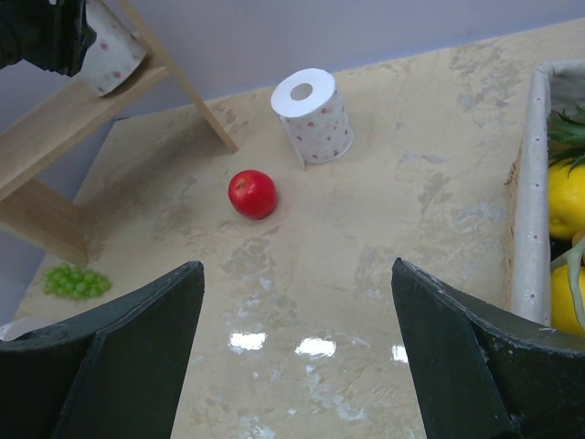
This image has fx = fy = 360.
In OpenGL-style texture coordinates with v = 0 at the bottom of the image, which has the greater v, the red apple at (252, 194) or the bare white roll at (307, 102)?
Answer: the bare white roll
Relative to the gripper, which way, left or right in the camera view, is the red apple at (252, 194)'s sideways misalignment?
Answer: left
